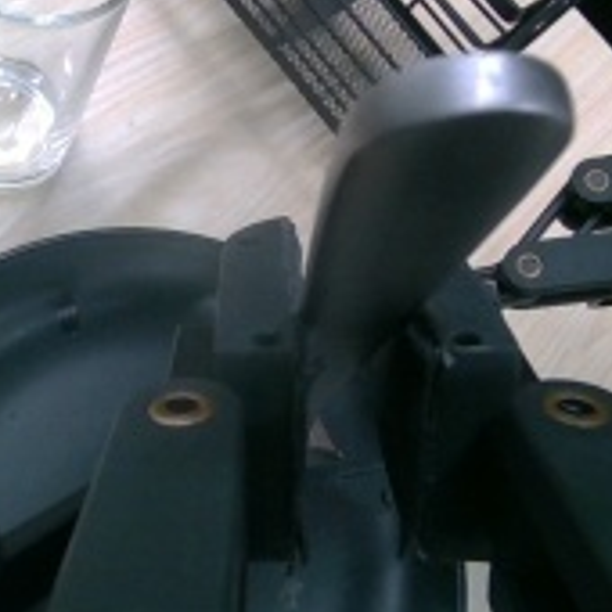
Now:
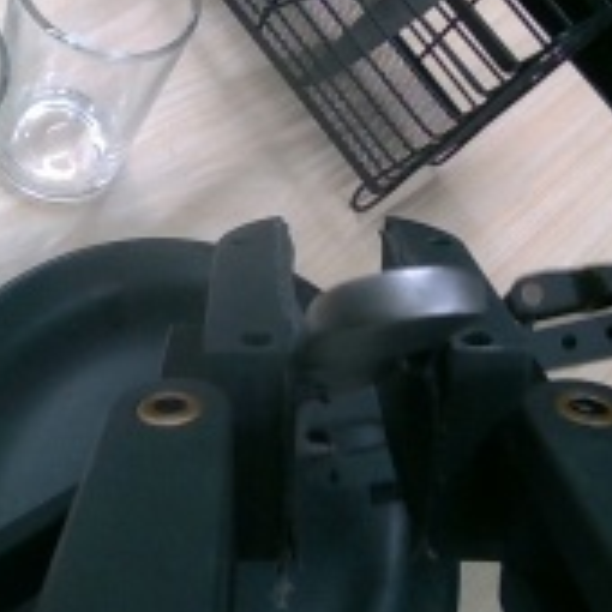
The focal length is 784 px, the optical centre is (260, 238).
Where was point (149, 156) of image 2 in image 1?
[104, 131]
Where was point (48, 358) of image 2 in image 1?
out of view
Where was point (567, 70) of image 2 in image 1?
[572, 15]
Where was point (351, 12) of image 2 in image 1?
out of view
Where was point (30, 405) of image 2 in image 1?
out of view
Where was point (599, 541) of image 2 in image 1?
on the gripper
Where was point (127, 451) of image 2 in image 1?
on the gripper
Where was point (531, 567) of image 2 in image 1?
on the gripper
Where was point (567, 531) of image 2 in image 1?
on the gripper
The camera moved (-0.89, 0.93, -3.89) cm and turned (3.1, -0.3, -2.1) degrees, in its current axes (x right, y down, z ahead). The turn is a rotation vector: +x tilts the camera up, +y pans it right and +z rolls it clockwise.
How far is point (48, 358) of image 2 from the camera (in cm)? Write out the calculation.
In image 1: out of view, so can't triangulate
Depth by eye ≈ 28.6 cm
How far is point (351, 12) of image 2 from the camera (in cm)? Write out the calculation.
In image 1: out of view, so can't triangulate
Depth by eye ≈ 43.3 cm
